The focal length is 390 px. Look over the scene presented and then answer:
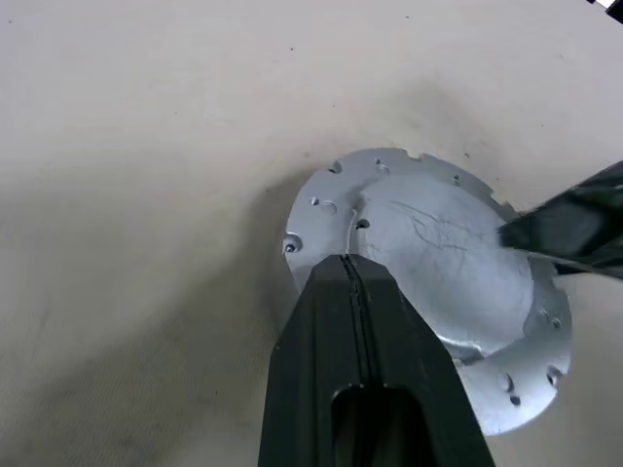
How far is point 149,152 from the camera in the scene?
0.140 metres

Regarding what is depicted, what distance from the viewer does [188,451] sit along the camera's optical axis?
3.83 inches

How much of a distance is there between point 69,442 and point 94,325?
0.029 m

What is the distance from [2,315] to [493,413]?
5.15 inches

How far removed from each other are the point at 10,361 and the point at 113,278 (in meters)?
0.031

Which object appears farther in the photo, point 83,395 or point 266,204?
point 266,204

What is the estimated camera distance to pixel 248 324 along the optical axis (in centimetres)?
12.0

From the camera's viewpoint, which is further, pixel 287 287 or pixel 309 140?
pixel 309 140

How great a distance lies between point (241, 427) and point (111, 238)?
6.9cm

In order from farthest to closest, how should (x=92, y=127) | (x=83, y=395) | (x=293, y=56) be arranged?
(x=293, y=56), (x=92, y=127), (x=83, y=395)

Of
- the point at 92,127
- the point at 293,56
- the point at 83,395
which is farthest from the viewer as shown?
the point at 293,56

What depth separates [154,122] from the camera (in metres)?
0.147

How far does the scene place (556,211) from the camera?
12.3cm

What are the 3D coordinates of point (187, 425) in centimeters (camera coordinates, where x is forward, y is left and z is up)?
(10.0, 3.3, -5.0)

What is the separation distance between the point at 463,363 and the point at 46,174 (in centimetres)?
13.9

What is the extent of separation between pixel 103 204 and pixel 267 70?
0.339 ft

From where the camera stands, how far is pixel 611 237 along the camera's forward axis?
4.43 inches

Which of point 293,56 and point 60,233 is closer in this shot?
point 60,233

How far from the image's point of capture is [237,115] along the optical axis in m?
0.163

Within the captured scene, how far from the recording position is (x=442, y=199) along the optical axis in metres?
0.126

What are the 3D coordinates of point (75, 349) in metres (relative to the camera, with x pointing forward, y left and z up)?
(0.101, 0.063, -0.031)

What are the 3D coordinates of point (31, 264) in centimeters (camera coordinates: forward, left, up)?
(10.8, 8.0, -0.8)

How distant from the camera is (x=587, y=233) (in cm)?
11.6
